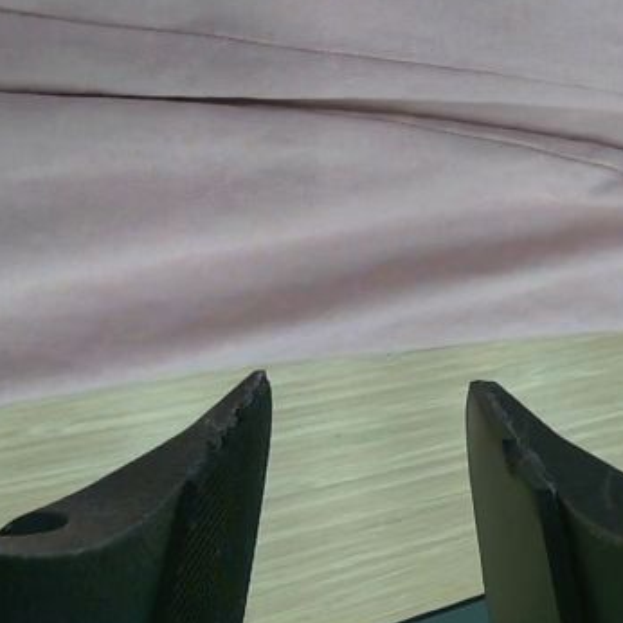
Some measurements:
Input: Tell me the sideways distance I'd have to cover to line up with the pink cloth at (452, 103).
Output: 0.024 meters to the right
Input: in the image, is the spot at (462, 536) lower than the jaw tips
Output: yes
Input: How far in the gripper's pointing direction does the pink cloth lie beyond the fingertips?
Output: 0.109 meters
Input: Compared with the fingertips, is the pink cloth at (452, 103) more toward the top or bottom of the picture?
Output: top
